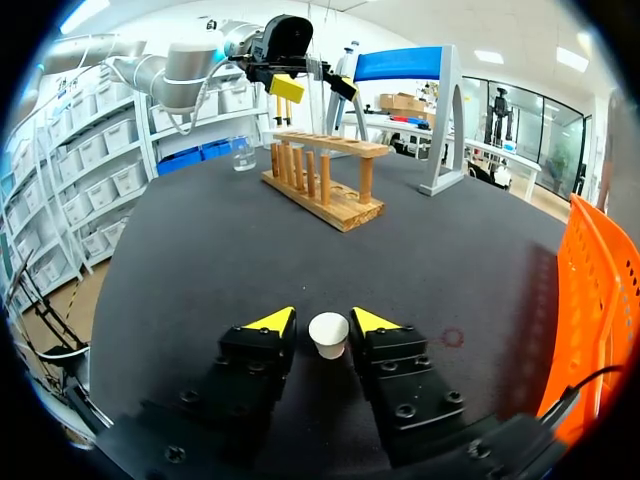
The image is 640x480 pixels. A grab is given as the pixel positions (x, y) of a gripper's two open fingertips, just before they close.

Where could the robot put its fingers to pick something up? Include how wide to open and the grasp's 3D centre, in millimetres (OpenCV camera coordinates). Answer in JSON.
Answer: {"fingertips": [[295, 344], [360, 340]], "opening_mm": 38, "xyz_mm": [2, 63, 111]}

